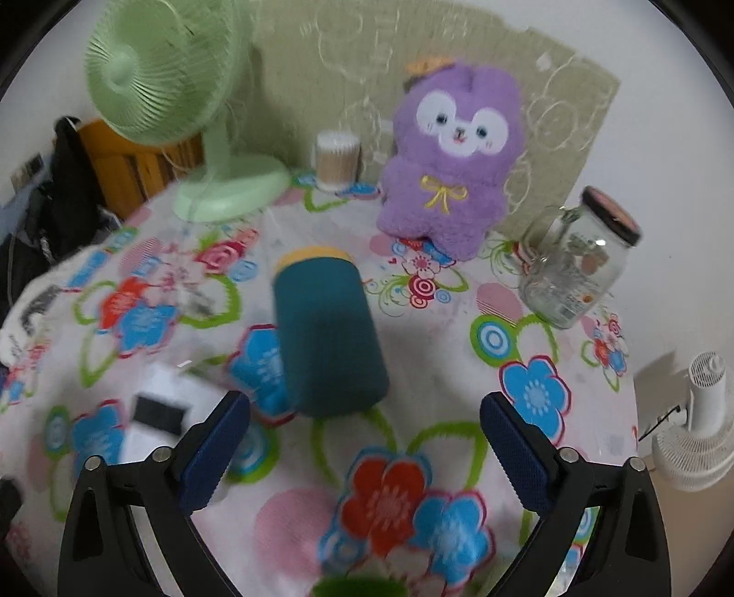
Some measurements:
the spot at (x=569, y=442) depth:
180 millimeters.
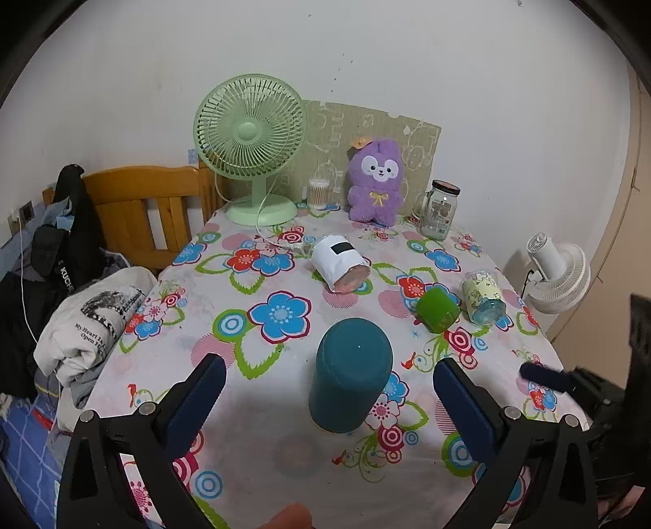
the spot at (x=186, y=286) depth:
349 millimeters.
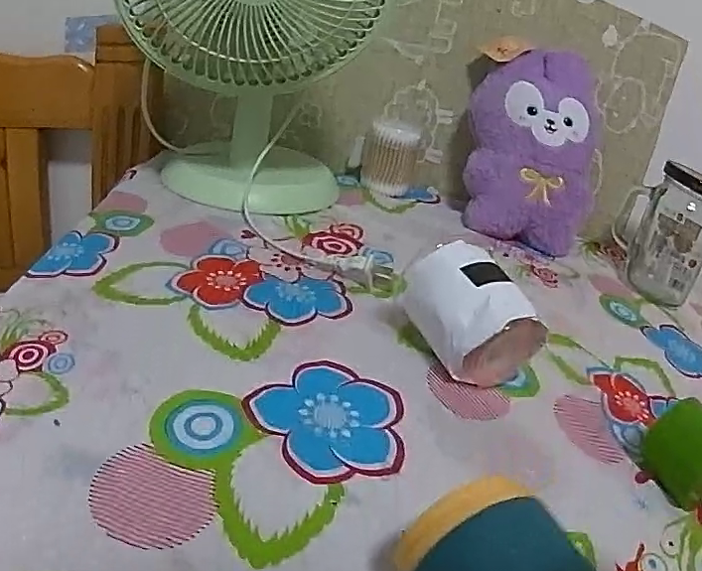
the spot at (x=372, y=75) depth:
652 millimeters.
